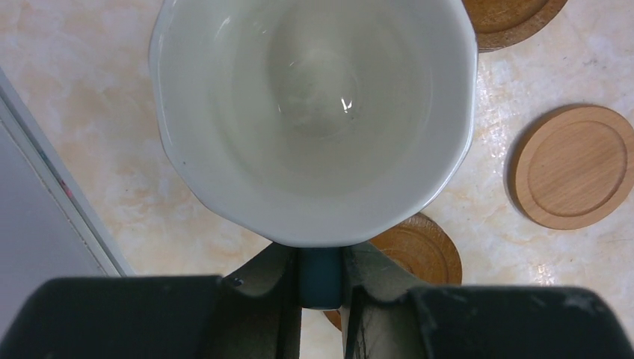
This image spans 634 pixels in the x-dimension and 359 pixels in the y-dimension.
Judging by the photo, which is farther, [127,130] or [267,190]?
[127,130]

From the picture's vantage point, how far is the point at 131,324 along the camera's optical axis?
1.24 inches

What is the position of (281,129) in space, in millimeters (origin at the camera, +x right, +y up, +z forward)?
(-13, 15, 99)

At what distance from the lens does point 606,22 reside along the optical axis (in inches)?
8.20

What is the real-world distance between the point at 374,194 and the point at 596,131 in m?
0.221

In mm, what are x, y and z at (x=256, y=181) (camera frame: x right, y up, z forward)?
(-18, -1, 90)

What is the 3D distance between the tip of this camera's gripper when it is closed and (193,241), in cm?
13.4

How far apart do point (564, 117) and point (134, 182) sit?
0.982 ft

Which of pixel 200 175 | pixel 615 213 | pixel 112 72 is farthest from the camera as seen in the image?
pixel 615 213

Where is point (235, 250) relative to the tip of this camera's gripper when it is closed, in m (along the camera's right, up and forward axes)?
(-0.065, -0.033, 0.092)

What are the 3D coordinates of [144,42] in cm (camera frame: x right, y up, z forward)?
(-11.4, 8.8, 20.5)

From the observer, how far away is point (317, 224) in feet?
0.291

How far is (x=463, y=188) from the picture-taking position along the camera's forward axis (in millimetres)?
233

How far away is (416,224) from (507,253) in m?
0.081

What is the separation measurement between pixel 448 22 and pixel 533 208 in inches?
8.10

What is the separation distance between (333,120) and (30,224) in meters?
0.253

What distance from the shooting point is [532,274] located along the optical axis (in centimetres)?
25.2

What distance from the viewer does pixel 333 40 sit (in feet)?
0.309

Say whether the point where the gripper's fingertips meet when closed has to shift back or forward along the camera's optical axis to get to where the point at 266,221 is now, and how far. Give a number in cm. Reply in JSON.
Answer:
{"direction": "back", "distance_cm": 6.2}

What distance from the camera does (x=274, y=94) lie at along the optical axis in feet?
0.323

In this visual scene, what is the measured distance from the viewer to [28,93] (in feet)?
0.694

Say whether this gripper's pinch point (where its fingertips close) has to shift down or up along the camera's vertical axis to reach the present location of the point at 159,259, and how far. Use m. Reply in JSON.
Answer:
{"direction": "down", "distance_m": 0.041}

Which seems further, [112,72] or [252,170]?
[112,72]

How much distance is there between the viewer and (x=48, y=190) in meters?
0.233

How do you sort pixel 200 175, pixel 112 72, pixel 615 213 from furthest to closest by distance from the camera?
pixel 615 213, pixel 112 72, pixel 200 175

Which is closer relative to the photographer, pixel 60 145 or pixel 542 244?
pixel 60 145

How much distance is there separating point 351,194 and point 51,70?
0.232m
